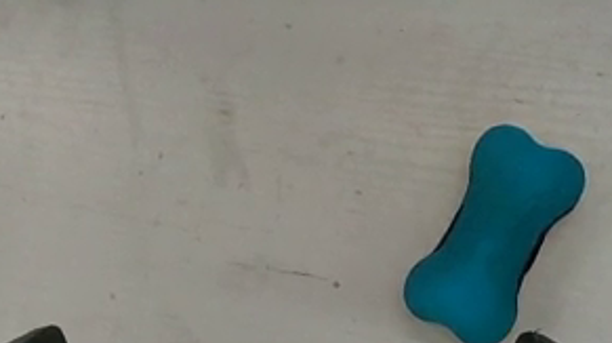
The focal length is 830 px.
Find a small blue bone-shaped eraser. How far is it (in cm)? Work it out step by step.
Position in the image: (524, 186)
Edges: (446, 328), (542, 145)
Apparent size = √((542 - 446)² + (328 - 145)²) = 207 px
Physical size ≈ 6.9 cm
Distance from the camera = focal length · physical size / apparent size = 830 · 6.9 / 207 = 27.7 cm
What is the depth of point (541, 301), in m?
0.294
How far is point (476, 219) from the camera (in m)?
0.278
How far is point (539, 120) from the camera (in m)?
0.294
